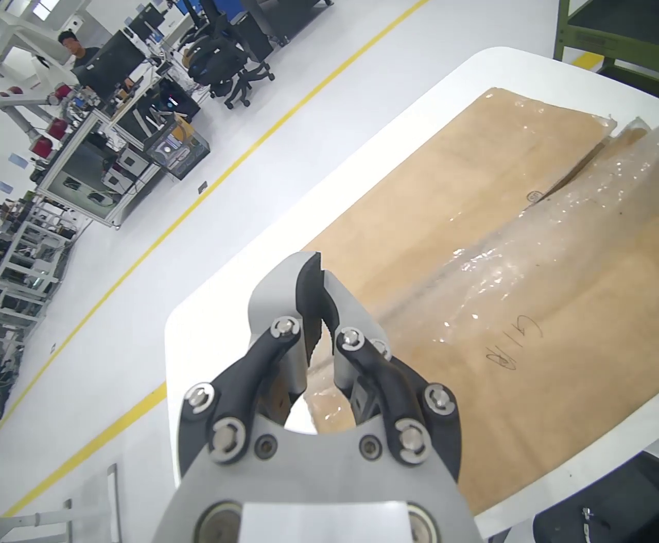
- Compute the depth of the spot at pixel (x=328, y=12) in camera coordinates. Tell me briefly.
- In this image, the depth of the spot at pixel (x=328, y=12) is roughly 263.0 cm.
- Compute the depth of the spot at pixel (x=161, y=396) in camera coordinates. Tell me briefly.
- In this image, the depth of the spot at pixel (x=161, y=396) is roughly 143.8 cm.
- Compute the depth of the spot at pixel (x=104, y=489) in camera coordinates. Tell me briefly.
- In this image, the depth of the spot at pixel (x=104, y=489) is roughly 136.1 cm.
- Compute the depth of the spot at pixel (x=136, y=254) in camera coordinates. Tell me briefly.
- In this image, the depth of the spot at pixel (x=136, y=254) is roughly 241.7 cm.
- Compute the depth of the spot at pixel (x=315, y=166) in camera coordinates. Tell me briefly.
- In this image, the depth of the spot at pixel (x=315, y=166) is roughly 158.4 cm.
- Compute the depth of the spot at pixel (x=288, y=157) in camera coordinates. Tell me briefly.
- In this image, the depth of the spot at pixel (x=288, y=157) is roughly 177.4 cm.
